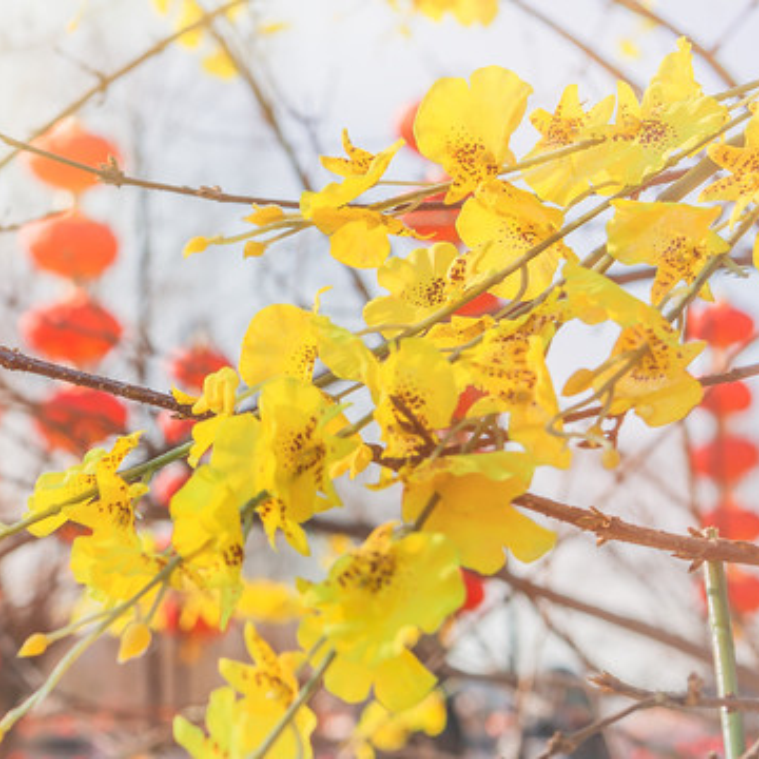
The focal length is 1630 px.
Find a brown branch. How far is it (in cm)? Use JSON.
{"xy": [121, 178], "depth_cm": 54.7}
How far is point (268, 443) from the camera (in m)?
0.406
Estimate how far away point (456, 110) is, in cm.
45.9
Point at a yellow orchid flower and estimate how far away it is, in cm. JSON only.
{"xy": [471, 125], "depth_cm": 45.6}
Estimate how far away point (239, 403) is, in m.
0.427
